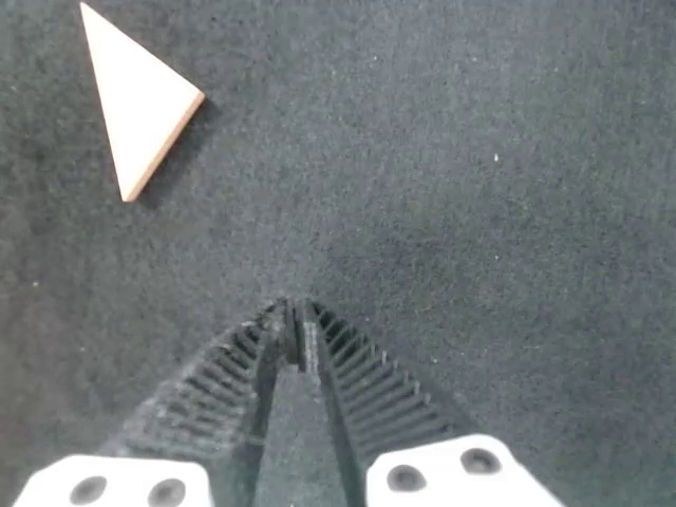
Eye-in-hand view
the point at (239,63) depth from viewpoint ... 12.6 centimetres.
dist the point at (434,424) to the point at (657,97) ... 11.1 centimetres.
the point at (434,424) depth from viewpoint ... 8.4 centimetres.
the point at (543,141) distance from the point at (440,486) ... 9.8 centimetres.
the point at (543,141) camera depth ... 13.2 centimetres.
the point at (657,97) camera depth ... 13.1 centimetres.
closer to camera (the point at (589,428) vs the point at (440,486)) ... The point at (440,486).
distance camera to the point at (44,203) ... 13.0 centimetres.
